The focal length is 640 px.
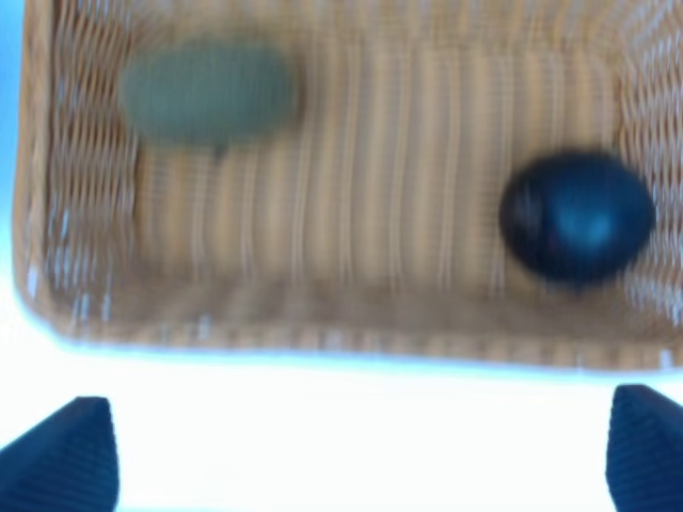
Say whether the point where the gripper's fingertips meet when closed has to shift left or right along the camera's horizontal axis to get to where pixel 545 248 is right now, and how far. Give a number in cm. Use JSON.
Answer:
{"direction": "right", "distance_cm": 8.6}

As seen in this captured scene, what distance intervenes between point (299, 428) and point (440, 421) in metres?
0.07

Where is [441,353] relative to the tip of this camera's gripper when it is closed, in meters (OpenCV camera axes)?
(0.036, 0.007, 0.140)

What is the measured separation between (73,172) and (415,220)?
0.16 m

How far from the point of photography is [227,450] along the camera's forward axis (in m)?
0.33

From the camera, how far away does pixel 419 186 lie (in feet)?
1.04

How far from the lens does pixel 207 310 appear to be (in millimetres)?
288

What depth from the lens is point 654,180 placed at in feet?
0.96

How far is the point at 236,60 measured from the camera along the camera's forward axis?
284 millimetres

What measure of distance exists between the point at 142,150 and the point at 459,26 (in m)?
0.17

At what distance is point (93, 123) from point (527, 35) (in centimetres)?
20.7

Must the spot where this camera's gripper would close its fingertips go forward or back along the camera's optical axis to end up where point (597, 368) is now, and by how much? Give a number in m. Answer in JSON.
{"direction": "forward", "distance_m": 0.138}

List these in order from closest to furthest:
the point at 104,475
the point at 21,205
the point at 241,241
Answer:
1. the point at 104,475
2. the point at 21,205
3. the point at 241,241

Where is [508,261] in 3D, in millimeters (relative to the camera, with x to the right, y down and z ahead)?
(82, 0, 315)

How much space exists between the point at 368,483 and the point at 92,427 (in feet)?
0.77

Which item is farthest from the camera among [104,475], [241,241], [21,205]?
[241,241]

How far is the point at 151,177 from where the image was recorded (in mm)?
320

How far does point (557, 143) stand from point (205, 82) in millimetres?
170

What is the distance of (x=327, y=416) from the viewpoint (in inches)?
12.76

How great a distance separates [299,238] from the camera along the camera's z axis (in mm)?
317

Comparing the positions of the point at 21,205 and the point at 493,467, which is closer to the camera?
the point at 21,205

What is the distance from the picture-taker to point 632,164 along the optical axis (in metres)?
0.31

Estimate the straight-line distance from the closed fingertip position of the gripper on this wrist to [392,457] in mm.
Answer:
215

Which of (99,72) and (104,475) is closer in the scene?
(104,475)

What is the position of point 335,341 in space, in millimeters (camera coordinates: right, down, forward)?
(-2, 33, 263)

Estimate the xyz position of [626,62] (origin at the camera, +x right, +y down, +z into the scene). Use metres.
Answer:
(0.135, -0.094, 0.307)

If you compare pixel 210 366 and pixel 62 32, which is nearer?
pixel 62 32
